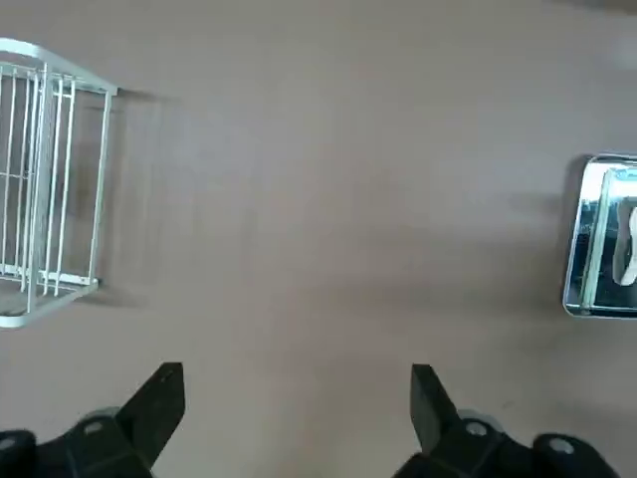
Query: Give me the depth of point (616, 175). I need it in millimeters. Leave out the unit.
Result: 617
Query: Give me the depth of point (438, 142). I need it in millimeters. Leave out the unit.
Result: 606
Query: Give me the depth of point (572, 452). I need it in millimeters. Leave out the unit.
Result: 86
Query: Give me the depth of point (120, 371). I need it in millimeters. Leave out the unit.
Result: 639
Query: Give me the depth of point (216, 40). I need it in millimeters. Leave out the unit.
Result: 575
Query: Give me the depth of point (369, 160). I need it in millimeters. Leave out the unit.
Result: 606
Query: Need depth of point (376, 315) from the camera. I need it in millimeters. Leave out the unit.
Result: 640
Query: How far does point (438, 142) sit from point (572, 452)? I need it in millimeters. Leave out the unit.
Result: 574
